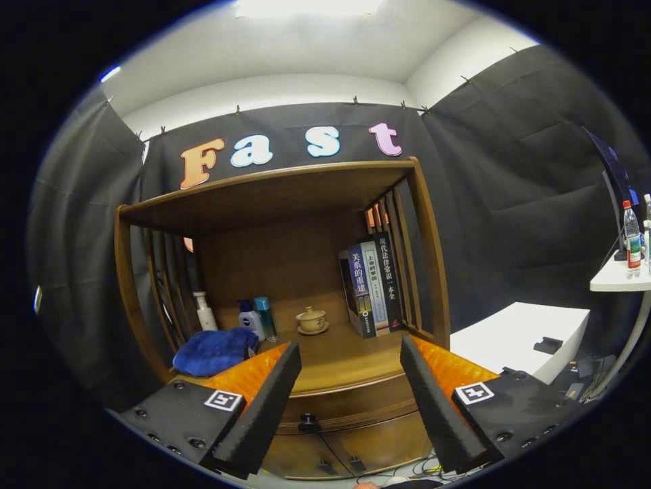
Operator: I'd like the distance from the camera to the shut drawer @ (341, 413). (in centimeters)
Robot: Approx. 30.3 cm
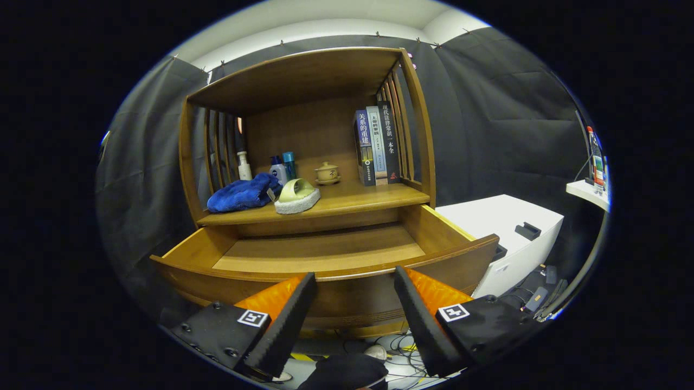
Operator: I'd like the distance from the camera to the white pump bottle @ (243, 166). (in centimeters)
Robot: Approx. 55.1 cm
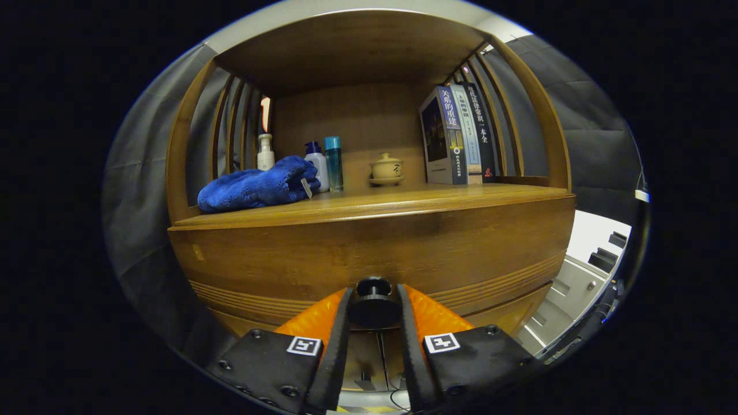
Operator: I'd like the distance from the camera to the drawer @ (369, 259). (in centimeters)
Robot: Approx. 16.2 cm
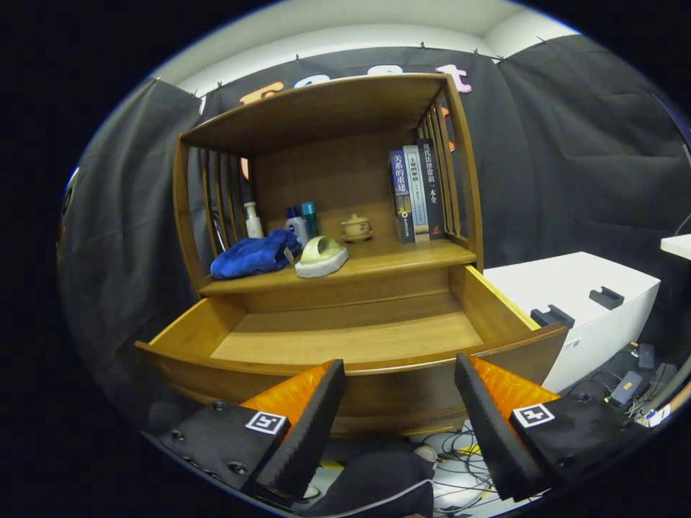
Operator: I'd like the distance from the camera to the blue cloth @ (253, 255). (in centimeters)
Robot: Approx. 47.5 cm
